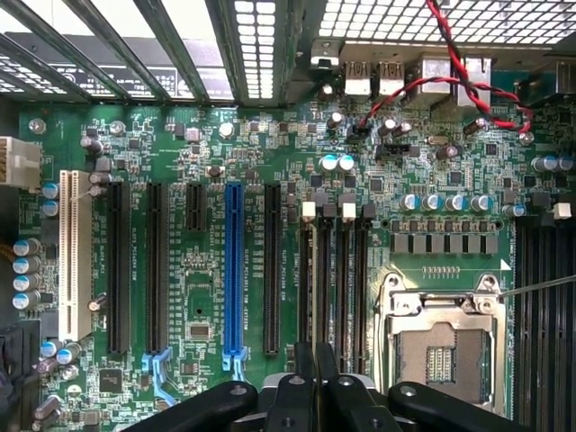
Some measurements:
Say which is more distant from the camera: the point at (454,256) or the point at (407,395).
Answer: point at (454,256)
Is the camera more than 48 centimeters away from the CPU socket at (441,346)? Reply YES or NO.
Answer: NO.
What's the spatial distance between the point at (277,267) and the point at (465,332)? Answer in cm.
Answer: 11
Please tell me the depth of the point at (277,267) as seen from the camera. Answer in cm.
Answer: 19
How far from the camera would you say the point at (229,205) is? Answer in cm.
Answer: 19
